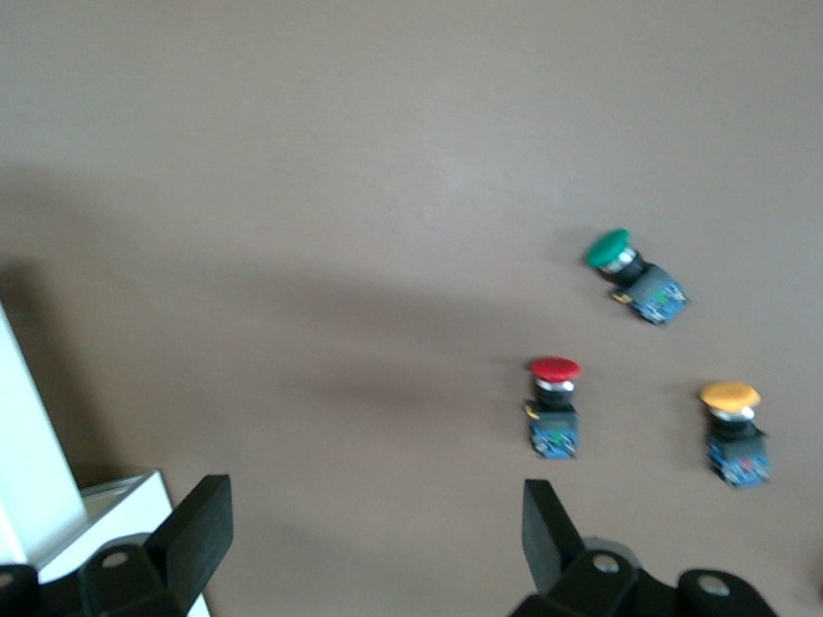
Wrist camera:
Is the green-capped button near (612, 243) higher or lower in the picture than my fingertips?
Higher.
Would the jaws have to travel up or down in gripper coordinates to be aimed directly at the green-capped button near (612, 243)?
Up.
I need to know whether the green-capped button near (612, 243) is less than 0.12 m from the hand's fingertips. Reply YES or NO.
NO.
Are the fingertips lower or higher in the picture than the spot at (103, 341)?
Lower.
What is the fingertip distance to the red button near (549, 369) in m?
0.264 m.
